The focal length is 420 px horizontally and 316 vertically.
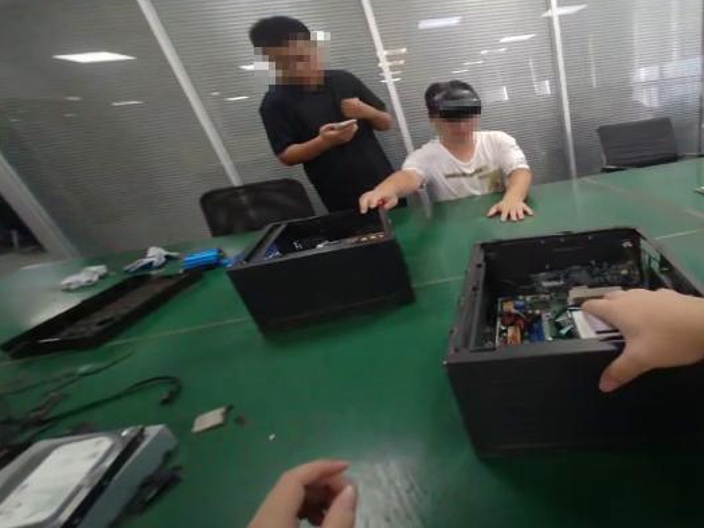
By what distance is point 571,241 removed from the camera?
2.025 ft

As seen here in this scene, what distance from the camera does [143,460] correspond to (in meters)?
0.588

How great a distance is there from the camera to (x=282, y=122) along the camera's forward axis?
5.874 feet

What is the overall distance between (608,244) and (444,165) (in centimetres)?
109.8

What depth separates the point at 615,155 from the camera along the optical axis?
6.564ft

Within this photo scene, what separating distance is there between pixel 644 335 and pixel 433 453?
0.303 meters

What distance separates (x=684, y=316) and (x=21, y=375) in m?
1.082

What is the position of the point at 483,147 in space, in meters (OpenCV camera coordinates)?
(0.501, -0.605, 1.537)

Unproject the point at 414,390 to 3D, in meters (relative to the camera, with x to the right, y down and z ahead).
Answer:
(0.089, 0.227, 0.599)

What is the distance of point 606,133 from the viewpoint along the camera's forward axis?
2015 millimetres

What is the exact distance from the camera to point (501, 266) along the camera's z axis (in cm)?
68.2

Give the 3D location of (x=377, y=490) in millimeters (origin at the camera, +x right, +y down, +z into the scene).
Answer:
(32, 292, 454)

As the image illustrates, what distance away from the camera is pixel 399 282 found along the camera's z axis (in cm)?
82.0

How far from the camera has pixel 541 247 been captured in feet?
2.102

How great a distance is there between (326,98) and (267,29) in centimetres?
35.3

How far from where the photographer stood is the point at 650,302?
29.1 centimetres
